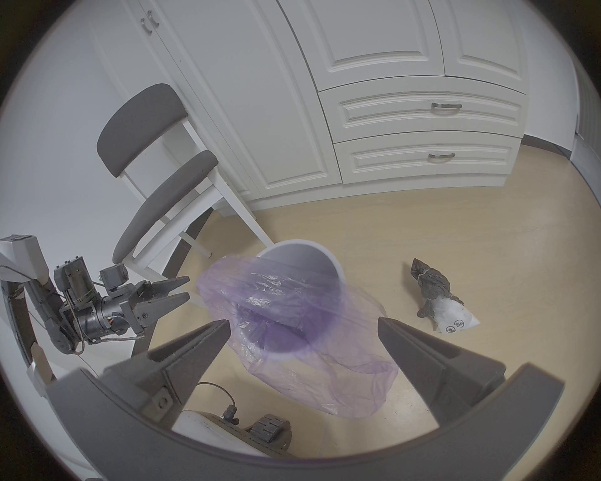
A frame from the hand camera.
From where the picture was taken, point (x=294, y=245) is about 0.344 meters away.
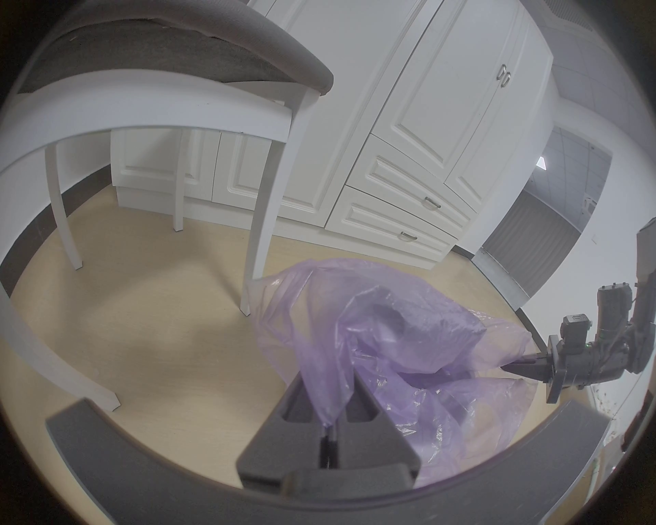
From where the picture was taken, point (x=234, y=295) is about 0.393 meters away.
